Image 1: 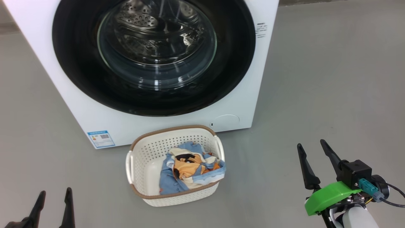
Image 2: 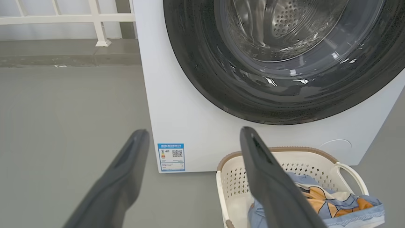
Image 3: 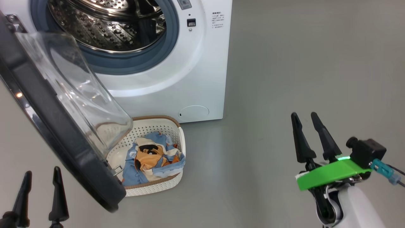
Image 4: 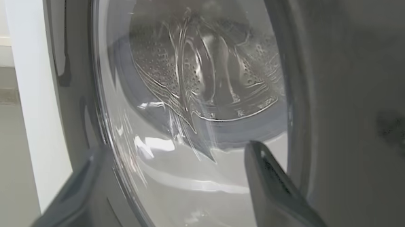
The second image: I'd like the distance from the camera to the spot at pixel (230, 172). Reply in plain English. Along the camera's viewing axis, the spot at pixel (230, 172) is 57 cm out.
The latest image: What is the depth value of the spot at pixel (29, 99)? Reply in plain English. The z-distance from the camera to the spot at pixel (29, 99) is 46 cm.
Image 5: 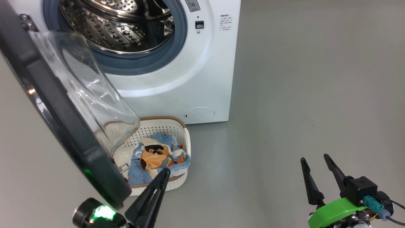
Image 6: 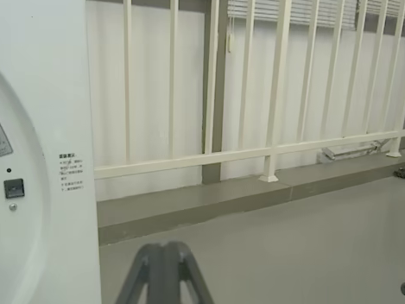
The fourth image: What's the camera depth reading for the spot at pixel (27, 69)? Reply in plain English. As far as I can tell, the spot at pixel (27, 69) is 44 cm from the camera.
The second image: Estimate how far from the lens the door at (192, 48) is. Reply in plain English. The door at (192, 48) lies at roughly 41 cm from the camera.
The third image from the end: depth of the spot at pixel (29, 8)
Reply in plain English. The range from the camera to the spot at pixel (29, 8) is 41 cm.
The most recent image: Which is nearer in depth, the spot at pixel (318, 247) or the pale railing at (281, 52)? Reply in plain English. Between the spot at pixel (318, 247) and the pale railing at (281, 52), the one more in the foreground is the spot at pixel (318, 247).
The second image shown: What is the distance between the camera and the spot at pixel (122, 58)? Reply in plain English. The spot at pixel (122, 58) is at a depth of 118 cm.
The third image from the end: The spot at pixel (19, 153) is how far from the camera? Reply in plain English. Measured from the camera, the spot at pixel (19, 153) is 96 cm away.
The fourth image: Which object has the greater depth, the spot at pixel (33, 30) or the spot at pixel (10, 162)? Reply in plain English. Given the spot at pixel (33, 30) and the spot at pixel (10, 162), the farther one from the lens is the spot at pixel (10, 162).
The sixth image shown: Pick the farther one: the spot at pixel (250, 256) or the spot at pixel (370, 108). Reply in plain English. Of the spot at pixel (250, 256) and the spot at pixel (370, 108), the more distant from the viewpoint is the spot at pixel (370, 108).
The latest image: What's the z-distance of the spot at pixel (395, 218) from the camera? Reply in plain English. The distance between the lens and the spot at pixel (395, 218) is 174 cm.
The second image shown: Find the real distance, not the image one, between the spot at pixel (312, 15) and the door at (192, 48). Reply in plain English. The straight-line distance between the spot at pixel (312, 15) and the door at (192, 48) is 26 cm.
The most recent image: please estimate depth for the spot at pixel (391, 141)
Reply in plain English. The depth at the spot at pixel (391, 141) is 253 cm.
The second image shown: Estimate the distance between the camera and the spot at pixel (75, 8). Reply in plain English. The distance between the camera and the spot at pixel (75, 8) comes out to 115 cm.
